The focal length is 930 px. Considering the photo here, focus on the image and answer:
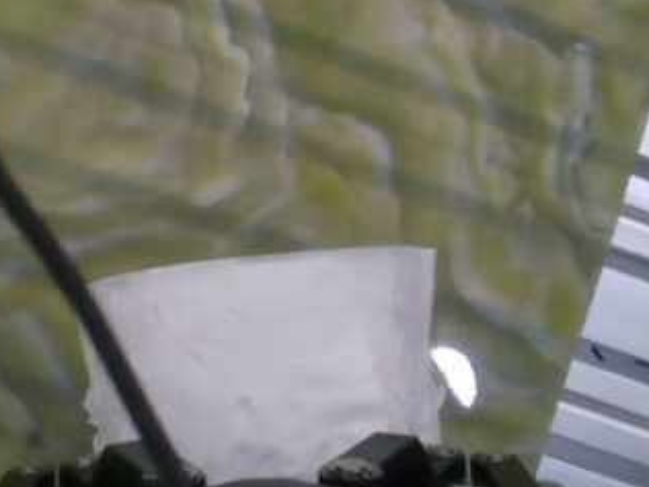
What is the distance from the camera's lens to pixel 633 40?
385mm

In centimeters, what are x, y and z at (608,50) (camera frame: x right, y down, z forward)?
(11.6, -7.9, 38.4)

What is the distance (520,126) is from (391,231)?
2.69 inches

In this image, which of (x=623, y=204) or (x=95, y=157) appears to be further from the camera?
(x=623, y=204)

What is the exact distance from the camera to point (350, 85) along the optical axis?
365 millimetres

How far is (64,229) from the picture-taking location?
34.5 centimetres

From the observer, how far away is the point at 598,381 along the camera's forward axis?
1.253 ft

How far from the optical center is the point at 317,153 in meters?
0.36

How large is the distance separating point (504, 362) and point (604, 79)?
12.3cm

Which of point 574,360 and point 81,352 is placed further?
point 574,360

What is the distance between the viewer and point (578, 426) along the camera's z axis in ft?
1.25

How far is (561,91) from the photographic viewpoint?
0.38 meters

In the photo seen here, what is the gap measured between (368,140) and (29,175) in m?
0.13

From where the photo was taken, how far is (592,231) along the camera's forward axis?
38.1 centimetres

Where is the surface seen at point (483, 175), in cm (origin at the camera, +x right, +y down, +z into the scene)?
(6.4, -2.7, 37.3)

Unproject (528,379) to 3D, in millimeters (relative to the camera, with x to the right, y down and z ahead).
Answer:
(80, 53, 375)

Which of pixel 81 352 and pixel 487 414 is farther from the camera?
pixel 487 414

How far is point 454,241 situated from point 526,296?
0.04 metres

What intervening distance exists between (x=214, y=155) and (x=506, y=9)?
0.436 ft

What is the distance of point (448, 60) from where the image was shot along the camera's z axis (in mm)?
372

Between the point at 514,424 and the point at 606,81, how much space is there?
143mm
